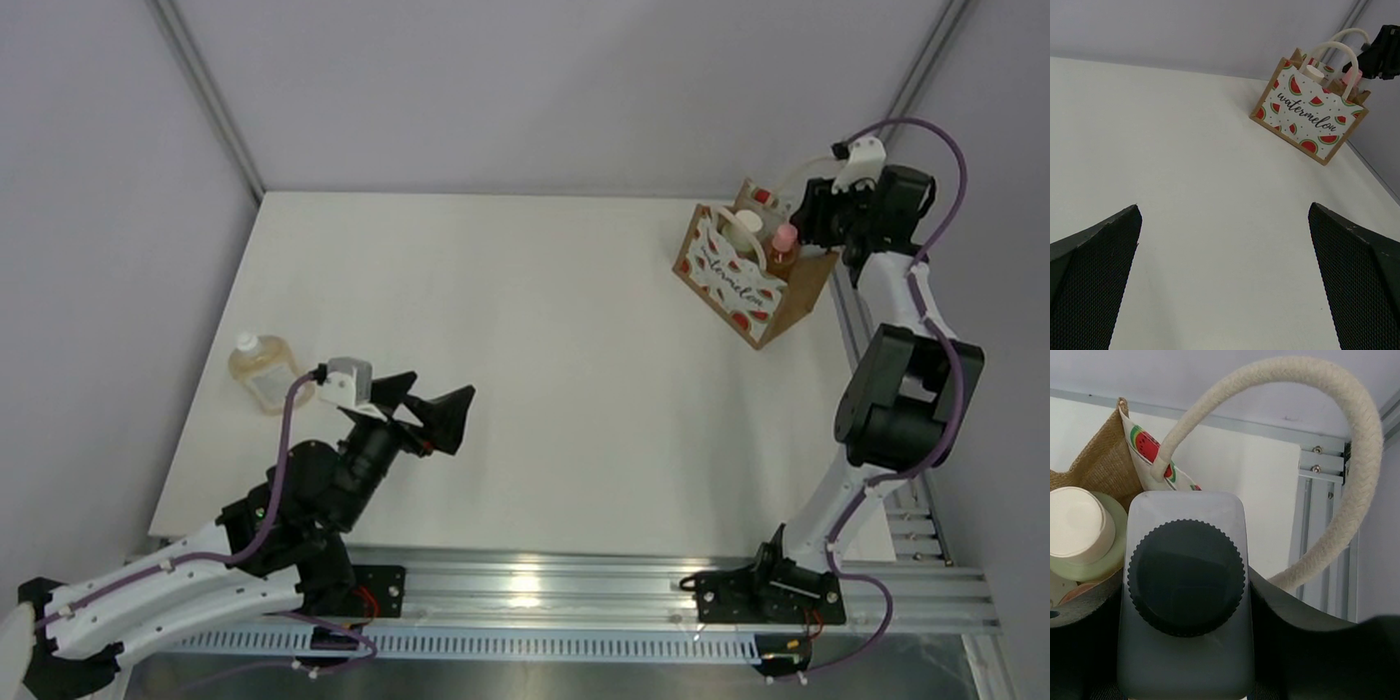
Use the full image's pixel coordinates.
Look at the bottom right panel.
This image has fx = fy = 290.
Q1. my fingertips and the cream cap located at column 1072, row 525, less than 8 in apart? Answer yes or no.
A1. Yes

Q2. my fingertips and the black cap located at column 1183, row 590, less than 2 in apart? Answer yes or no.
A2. No

